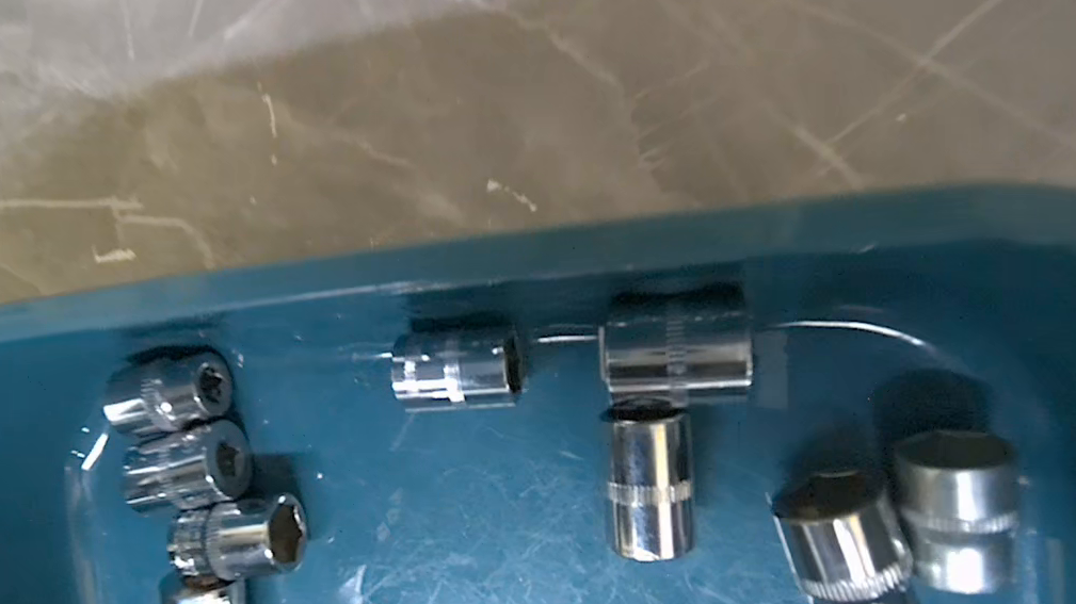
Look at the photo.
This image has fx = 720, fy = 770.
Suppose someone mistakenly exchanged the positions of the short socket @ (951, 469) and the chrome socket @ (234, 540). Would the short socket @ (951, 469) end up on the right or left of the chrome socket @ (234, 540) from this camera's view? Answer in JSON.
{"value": "left"}
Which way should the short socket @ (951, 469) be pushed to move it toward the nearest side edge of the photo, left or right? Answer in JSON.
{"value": "right"}
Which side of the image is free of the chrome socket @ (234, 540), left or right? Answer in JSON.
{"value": "right"}
